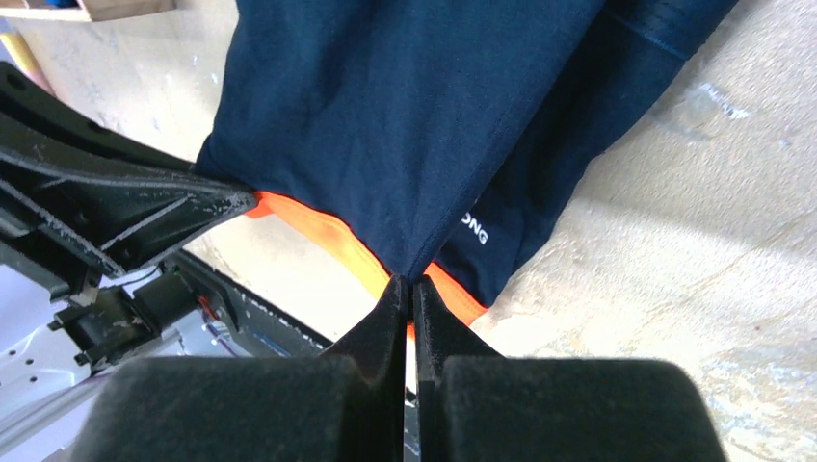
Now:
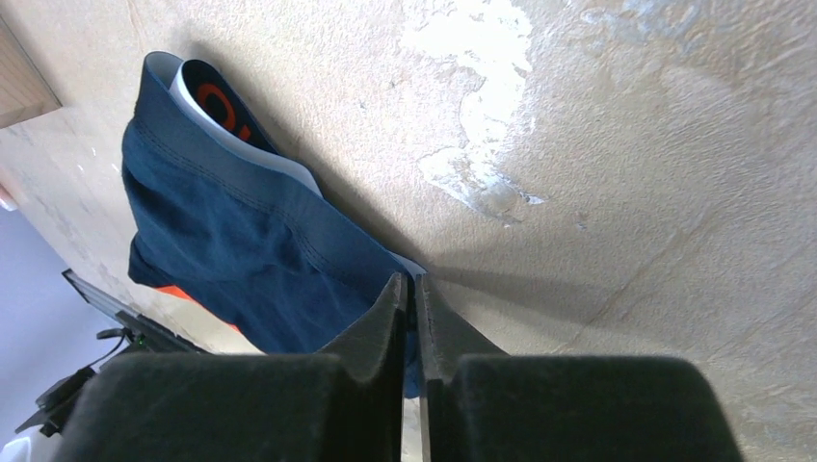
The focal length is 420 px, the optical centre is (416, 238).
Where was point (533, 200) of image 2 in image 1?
[736, 114]
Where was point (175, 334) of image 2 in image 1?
[214, 268]
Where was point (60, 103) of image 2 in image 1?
[174, 4]
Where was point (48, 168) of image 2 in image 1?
[127, 80]
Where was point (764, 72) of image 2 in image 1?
out of view
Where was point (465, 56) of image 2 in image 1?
out of view
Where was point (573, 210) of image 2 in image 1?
[783, 124]
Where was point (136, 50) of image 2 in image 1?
out of view
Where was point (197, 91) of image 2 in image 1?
out of view
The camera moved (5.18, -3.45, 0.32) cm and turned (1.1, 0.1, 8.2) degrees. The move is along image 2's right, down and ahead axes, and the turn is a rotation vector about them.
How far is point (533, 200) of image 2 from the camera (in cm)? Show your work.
Match in image 1: (736, 114)
Lens distortion: small
With the camera's turn undone = (736, 114) rotated by (-1.1, -0.1, -8.2) degrees = (713, 79)
Disparity in x = 713 - 533 = 180 px
Pixels from centre = 713 - 416 = 297 px
Depth = (focal length · move right - pixels from centre · move ahead) / disparity = (420 · 5.18 - 297 · 0.32) / 180 = (2175.6 - 95.04) / 180 = 2080.56 / 180 = 11.6 cm
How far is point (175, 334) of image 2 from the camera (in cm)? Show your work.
Match in image 1: (214, 268)
Lens distortion: small
With the camera's turn undone = (214, 268) rotated by (-1.1, -0.1, -8.2) degrees = (220, 305)
Disparity in x = 220 - 175 = 45 px
Pixels from centre = 220 - 416 = -196 px
Depth = (focal length · move right - pixels from centre · move ahead) / disparity = (420 · 5.18 - (-196) · 0.32) / 45 = (2175.6 - (-62.72)) / 45 = 2238.32 / 45 = 49.7 cm
